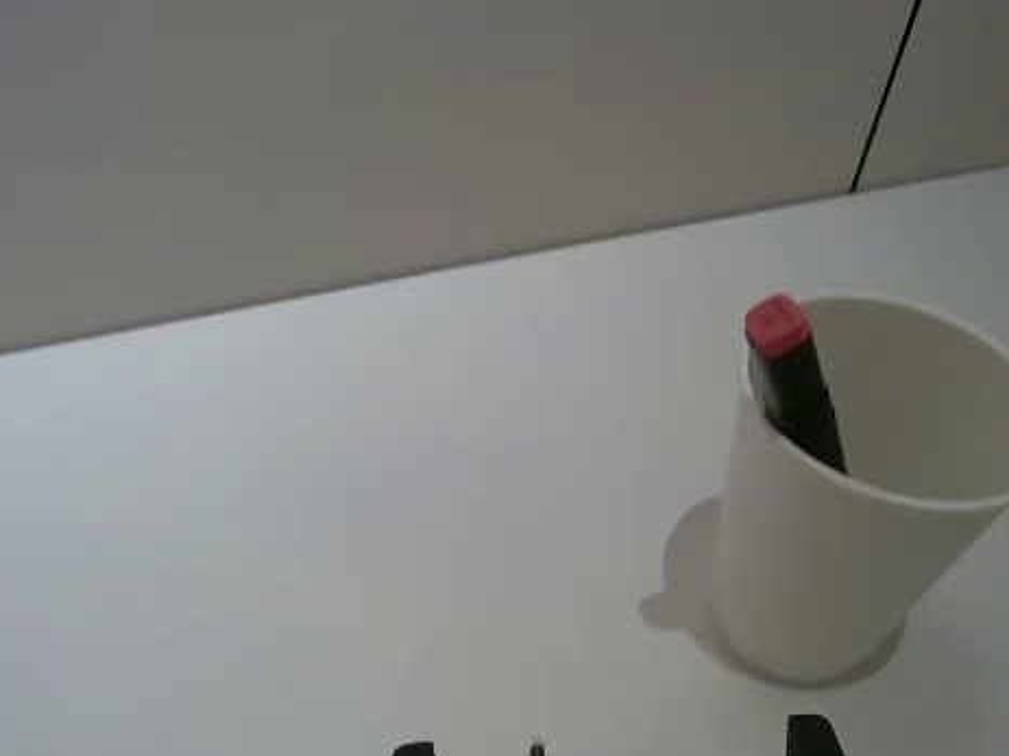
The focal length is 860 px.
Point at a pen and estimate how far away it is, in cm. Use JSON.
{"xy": [783, 367], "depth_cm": 19.6}
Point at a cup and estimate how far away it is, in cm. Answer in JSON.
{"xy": [827, 554], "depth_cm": 23.1}
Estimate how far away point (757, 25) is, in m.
0.410
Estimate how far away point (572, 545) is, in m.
0.329
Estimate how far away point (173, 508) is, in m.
0.318
